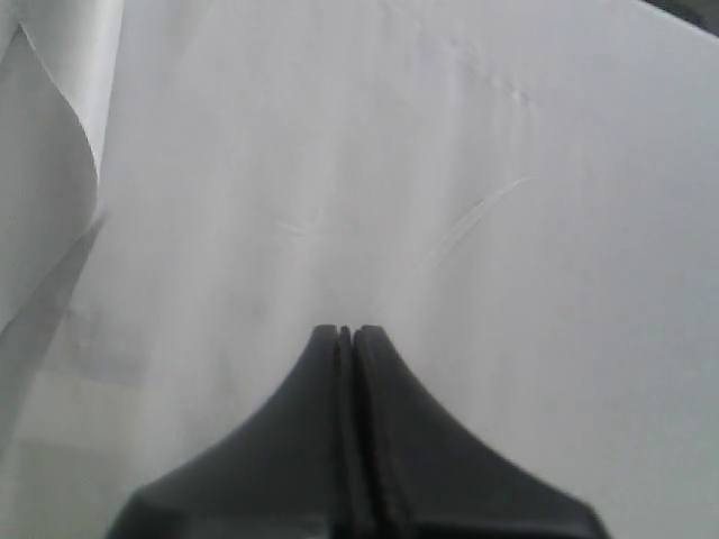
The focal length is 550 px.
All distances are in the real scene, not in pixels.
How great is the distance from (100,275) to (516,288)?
50.3cm

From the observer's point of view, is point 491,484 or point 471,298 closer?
point 491,484

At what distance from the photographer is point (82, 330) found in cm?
58.6

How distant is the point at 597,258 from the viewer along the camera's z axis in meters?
0.770

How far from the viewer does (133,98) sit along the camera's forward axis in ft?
1.977

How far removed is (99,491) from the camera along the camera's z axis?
0.592 metres

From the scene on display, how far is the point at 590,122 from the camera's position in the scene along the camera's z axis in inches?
30.59

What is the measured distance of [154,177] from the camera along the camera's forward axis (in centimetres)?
60.5

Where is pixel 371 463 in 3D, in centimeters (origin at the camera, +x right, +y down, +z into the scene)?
(0.2, 2.8, 7.1)

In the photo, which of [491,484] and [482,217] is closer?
[491,484]

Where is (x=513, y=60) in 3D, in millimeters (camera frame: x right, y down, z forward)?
(211, -248, 749)

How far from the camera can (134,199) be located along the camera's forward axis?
0.599 metres

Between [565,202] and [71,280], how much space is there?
61.5cm

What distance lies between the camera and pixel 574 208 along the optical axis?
76.1cm

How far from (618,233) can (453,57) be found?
1.104ft

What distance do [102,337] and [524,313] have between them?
51.2 cm

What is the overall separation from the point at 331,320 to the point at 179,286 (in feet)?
0.587

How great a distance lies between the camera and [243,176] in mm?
631

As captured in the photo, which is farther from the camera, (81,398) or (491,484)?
(81,398)

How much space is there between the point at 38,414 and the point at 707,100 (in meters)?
0.970

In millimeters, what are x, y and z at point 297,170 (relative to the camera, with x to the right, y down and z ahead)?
(-71, -88, 649)
